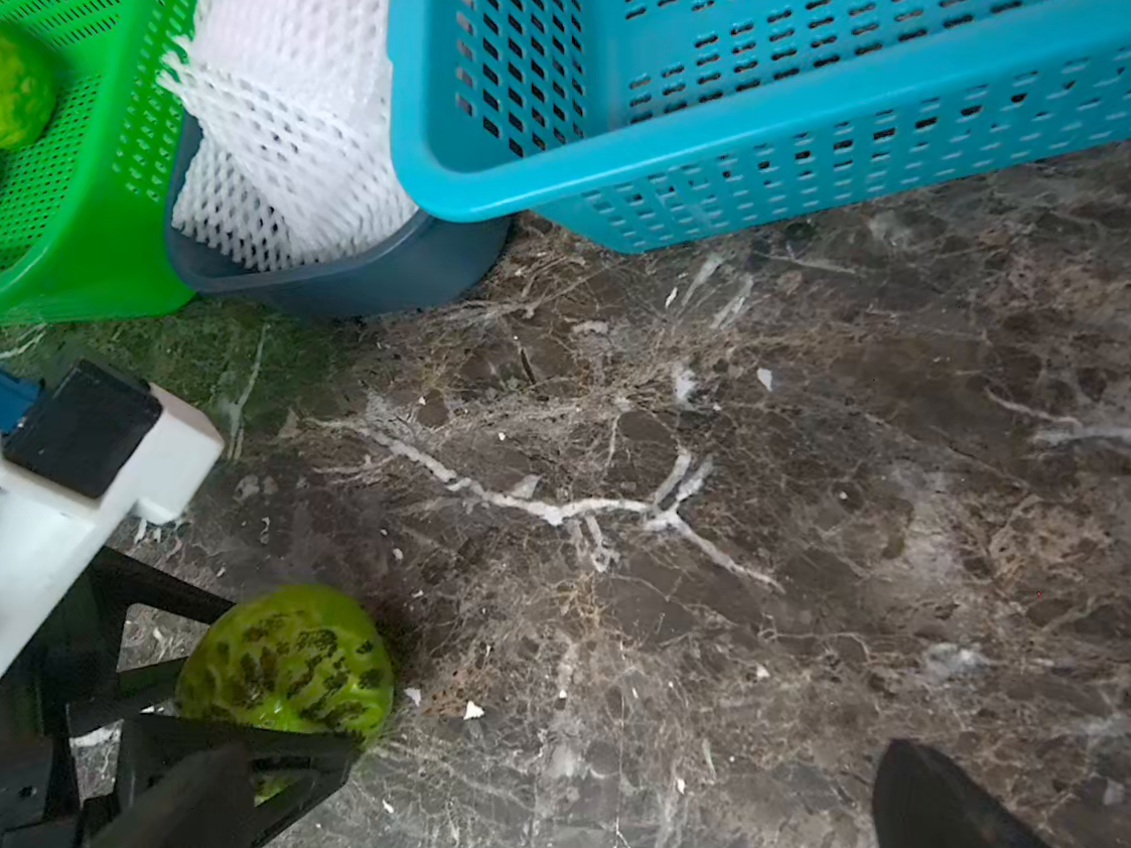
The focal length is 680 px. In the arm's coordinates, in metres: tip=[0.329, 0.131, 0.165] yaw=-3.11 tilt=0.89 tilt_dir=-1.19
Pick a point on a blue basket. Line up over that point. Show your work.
Blue basket: pixel (954, 127)
Where the gripper would land: (734, 724)
Offset right in the picture ≈ 0.086 m
Offset up in the picture ≈ 0.153 m
Picture right, in the arm's axes = (cos(yaw), sin(yaw)) = (cos(-3.11), sin(-3.11)) = (-1.000, -0.032)
Picture up, in the arm's axes = (-sin(yaw), cos(yaw)) = (0.032, -1.000)
Move = offset right × picture right + offset up × picture up = 0.086 × (-1.000, -0.032) + 0.153 × (0.032, -1.000) = (-0.081, -0.156) m
Target = tip + move = (0.329, 0.131) + (-0.081, -0.156) = (0.248, -0.025) m
Distance to move = √((-0.081)² + (-0.156)²) = 0.176 m
Lined up before moving (within 0.02 m)? 0.176 ≥ 0.02, so no
